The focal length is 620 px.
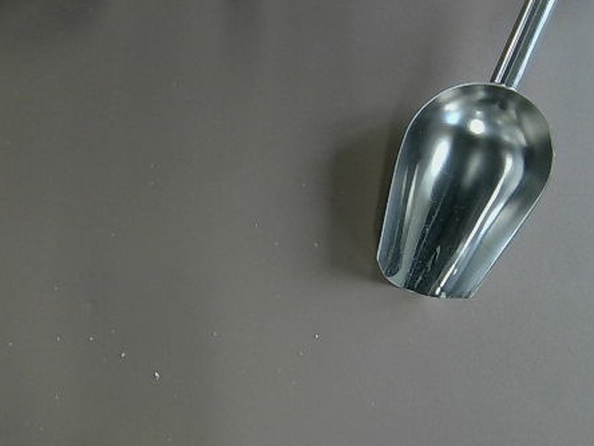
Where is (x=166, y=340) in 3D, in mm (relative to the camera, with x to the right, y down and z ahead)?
(-91, 82, 433)

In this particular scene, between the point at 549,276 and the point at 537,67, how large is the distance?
149 millimetres

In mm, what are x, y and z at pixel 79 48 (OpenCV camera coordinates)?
(-151, -121, 425)

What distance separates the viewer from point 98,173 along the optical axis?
1.403ft

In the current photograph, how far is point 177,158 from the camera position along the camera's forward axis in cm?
43.0

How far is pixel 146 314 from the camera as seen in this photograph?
17.00 inches

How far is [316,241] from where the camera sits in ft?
1.431

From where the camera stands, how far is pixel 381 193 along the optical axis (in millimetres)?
437

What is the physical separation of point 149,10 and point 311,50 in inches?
4.58

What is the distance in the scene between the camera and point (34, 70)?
424 millimetres

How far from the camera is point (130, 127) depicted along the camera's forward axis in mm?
428

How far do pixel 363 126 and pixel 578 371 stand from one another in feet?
0.766

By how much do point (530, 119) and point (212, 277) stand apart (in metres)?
0.236

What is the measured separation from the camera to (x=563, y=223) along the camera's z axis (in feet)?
1.458

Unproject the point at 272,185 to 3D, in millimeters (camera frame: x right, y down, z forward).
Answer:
(-17, -26, 433)

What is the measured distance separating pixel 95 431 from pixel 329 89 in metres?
0.289

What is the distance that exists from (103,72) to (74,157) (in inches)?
2.44

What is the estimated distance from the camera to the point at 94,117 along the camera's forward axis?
42.6 cm
